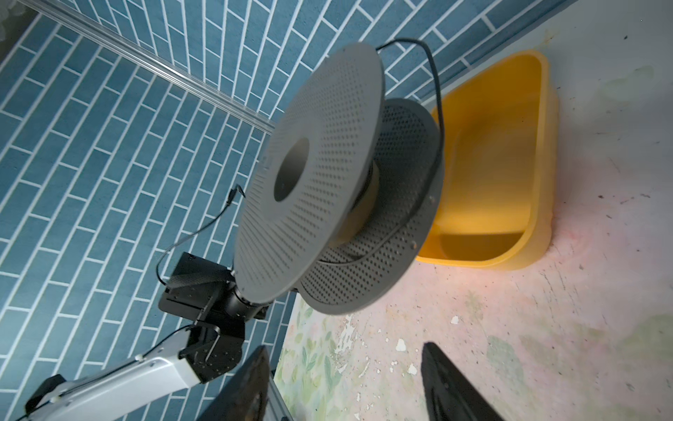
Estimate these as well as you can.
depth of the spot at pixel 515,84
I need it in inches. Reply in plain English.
The spot at pixel 515,84 appears at a camera distance of 12.0 in.
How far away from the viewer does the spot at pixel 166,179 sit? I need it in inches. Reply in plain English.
The camera sees the spot at pixel 166,179 at a depth of 26.8 in.
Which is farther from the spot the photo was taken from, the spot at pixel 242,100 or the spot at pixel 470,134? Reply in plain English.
Measured from the camera, the farther of the spot at pixel 242,100 and the spot at pixel 470,134 is the spot at pixel 242,100.
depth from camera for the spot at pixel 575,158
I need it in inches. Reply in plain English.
Seen from the camera, the spot at pixel 575,158 lies at a depth of 9.9 in.
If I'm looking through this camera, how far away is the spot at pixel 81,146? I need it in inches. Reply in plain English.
The depth of the spot at pixel 81,146 is 23.6 in.
